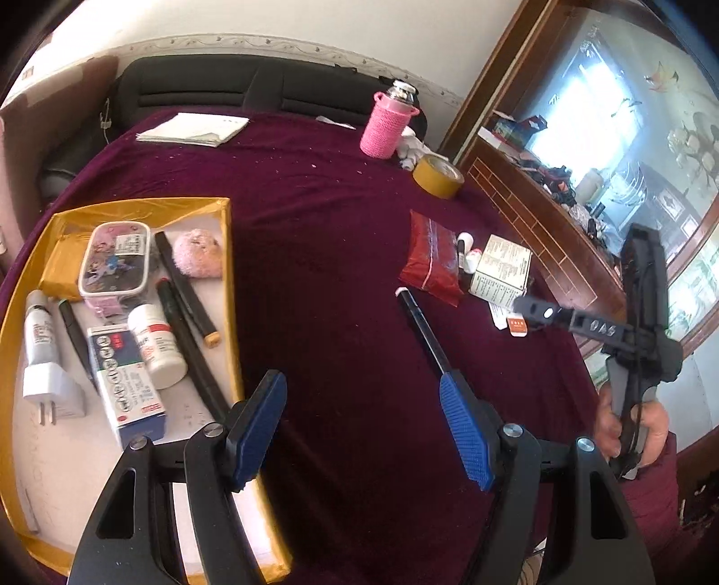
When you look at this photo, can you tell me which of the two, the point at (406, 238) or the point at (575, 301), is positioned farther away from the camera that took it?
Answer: the point at (575, 301)
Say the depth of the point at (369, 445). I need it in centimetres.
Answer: ~18.9 cm
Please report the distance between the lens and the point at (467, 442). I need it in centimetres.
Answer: ~7.8 cm
